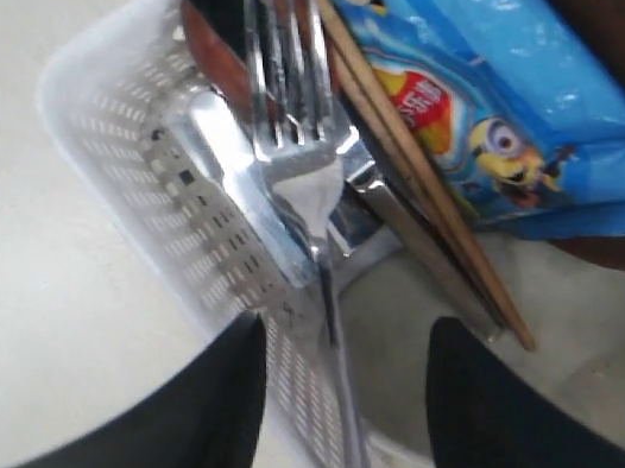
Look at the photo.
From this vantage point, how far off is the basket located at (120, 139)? 20.5 centimetres.
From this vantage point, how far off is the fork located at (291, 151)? 17.3 centimetres.
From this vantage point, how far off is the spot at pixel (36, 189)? 25.7 centimetres.
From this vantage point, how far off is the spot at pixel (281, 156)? 17.3 centimetres.
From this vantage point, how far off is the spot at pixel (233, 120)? 19.9 centimetres.
